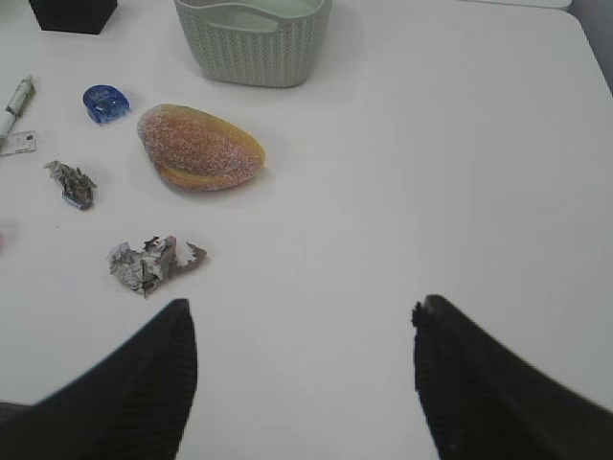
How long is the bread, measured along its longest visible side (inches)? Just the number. 4.2
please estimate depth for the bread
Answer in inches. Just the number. 15.1
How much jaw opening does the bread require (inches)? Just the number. 2.6
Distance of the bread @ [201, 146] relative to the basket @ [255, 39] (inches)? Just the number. 5.3
